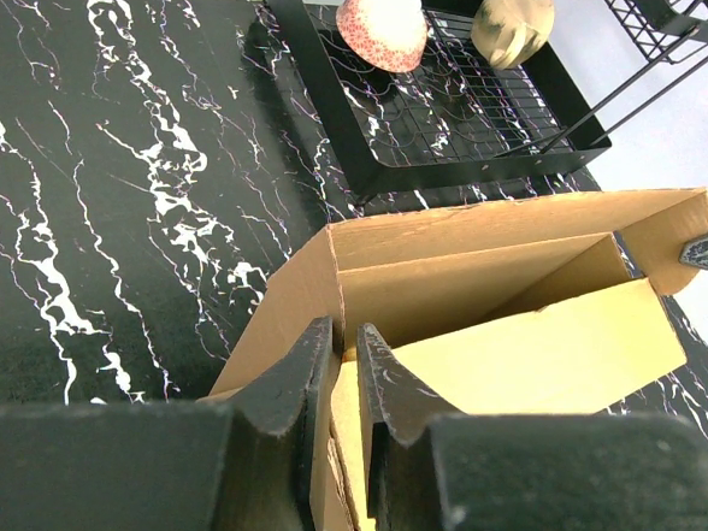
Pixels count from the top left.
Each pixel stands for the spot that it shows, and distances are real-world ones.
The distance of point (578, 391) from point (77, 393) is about 30 cm.
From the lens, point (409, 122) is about 57 cm away.
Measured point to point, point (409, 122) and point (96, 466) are 58 cm apart.
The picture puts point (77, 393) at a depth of 30 cm.
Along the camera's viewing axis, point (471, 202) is 56 cm out.
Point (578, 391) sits 23 cm from the camera.
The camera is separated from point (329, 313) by 15 cm.
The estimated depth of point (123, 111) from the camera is 40 cm.
